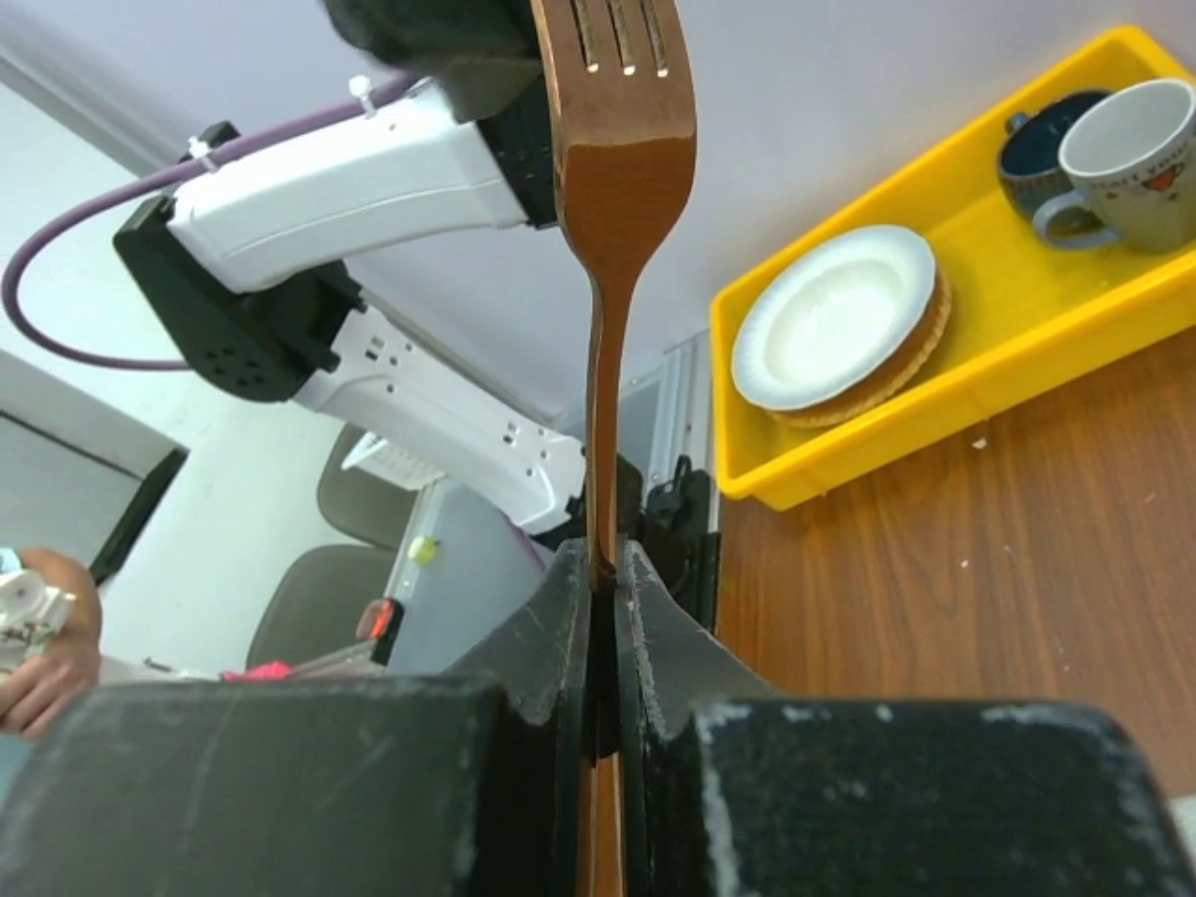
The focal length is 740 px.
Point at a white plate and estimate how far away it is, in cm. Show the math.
Pixel: (841, 309)
Edge pixels: (744, 397), (920, 238)
Size in the image = √((920 - 744)² + (397 - 238)²) = 237 px
Physical size ≈ 18.0 cm
Distance from the camera = focal length × physical size / size in the image = 740 × 18.0 / 237 = 56.2 cm
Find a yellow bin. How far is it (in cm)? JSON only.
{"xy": [1135, 299], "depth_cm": 40.0}
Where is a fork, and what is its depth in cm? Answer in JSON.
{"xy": [617, 60], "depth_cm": 9.3}
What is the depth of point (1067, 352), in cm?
44.1
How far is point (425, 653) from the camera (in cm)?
86.4
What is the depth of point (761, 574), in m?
0.570
